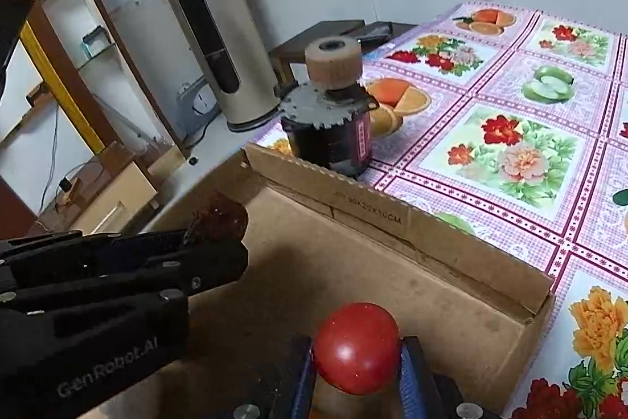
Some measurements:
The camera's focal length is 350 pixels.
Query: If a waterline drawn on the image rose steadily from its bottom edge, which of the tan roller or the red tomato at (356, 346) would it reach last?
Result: the tan roller
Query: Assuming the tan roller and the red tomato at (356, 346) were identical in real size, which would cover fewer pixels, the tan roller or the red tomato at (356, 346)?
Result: the tan roller
